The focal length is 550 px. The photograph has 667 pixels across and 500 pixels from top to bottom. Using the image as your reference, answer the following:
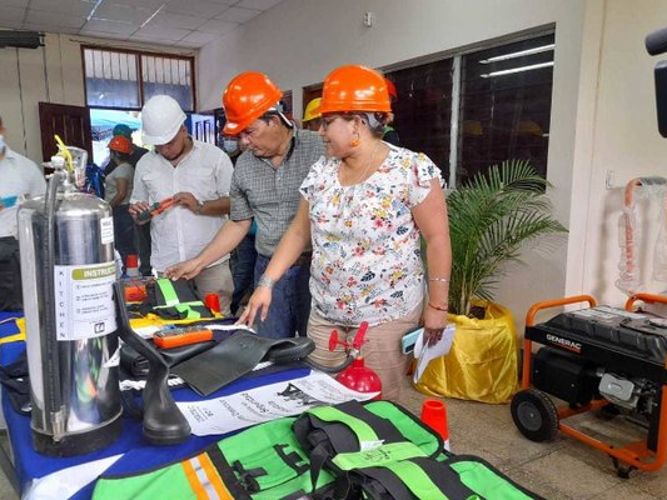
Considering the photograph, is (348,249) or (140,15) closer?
(348,249)

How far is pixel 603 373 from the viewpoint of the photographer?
2429 millimetres

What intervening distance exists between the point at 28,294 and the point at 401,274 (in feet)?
3.46

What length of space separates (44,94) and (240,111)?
6905mm

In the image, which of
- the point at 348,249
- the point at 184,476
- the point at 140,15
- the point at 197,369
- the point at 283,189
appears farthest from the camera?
the point at 140,15

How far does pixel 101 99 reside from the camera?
315 inches

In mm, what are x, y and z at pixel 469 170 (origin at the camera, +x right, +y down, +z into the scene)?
(960, -561, 3963)

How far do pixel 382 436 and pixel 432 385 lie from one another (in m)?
2.41

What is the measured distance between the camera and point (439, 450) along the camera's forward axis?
0.85m

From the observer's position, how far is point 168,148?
2.50 m

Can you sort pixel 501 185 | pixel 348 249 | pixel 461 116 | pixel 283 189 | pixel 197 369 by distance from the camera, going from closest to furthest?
1. pixel 197 369
2. pixel 348 249
3. pixel 283 189
4. pixel 501 185
5. pixel 461 116

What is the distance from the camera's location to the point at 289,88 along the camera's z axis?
5.79 metres

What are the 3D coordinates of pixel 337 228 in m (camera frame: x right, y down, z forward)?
(0.01, -0.06, 1.62)

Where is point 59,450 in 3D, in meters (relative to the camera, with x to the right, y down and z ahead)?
(-0.42, 0.31, 0.83)

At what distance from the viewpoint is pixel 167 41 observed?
7.83 m

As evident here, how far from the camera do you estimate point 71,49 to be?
24.9 ft

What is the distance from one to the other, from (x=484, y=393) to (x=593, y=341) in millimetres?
818

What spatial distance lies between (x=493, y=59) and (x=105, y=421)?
11.5ft

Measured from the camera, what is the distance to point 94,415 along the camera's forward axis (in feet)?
2.80

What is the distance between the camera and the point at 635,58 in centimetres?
305

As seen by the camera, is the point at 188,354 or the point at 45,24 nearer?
the point at 188,354

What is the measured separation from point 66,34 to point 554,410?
25.3 ft

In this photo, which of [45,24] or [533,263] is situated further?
[45,24]
